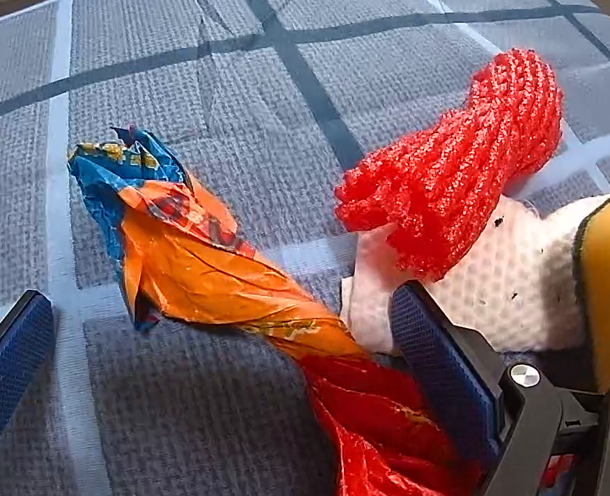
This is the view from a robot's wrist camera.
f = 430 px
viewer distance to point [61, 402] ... 10 cm
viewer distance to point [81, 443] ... 10 cm
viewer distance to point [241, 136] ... 15 cm
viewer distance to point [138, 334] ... 11 cm
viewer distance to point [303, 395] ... 11 cm
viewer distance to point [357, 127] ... 16 cm
